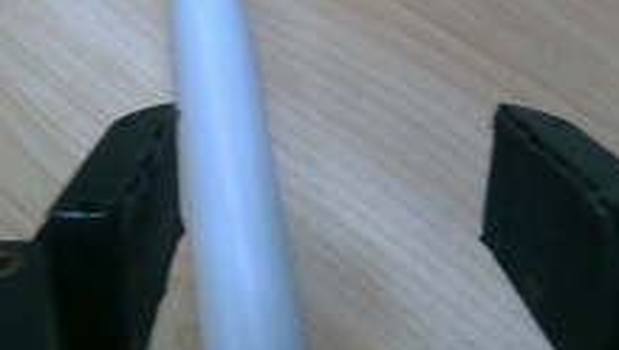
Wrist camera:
> Point <77, 331> and point <320, 323>: how much farther off is the second one?
[A] 2.5 inches
[B] 3.9 inches
B
> Determine whether point <541, 29> is located at a distance greater than 3 inches from the camera.
[A] No
[B] Yes
B
> Does point <614, 269> appear deeper in the image than point <374, 12>?
[A] No
[B] Yes
A
